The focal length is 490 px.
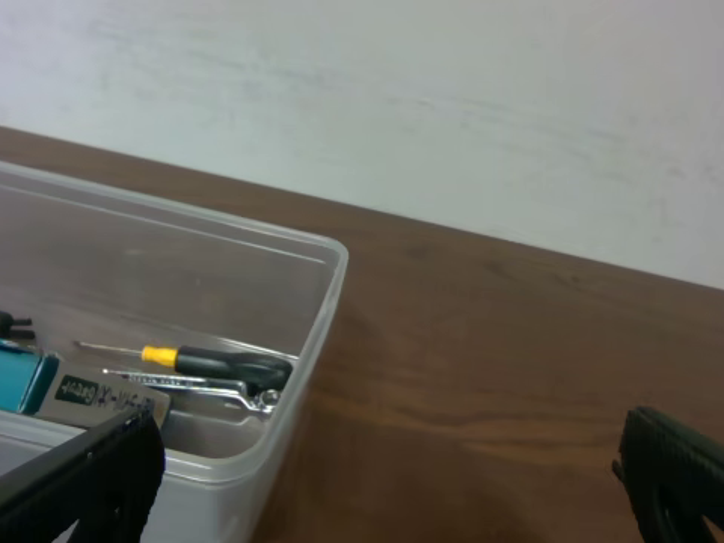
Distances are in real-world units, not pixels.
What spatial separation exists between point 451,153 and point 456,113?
0.149 feet

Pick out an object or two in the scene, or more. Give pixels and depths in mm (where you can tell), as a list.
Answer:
- screwdriver (213, 362): 327 mm
- container (311, 302)

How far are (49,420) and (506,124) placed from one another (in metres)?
0.509

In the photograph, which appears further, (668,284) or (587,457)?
(668,284)

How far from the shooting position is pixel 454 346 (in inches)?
16.21

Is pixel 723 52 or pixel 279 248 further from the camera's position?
pixel 723 52

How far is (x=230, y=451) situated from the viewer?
0.951 feet

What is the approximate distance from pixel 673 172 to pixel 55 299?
2.059 feet

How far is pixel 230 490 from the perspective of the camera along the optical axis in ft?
0.577

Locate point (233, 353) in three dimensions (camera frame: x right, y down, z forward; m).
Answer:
(-0.087, 0.056, 0.336)

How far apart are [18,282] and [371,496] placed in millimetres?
307

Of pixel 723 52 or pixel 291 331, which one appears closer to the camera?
pixel 291 331

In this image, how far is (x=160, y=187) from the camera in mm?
573

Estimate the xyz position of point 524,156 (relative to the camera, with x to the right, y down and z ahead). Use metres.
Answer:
(0.189, -0.134, 0.561)

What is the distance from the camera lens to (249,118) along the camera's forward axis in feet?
1.938

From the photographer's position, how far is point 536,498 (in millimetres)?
294

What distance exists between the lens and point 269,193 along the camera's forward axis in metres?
0.613

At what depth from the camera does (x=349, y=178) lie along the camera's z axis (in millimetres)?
609
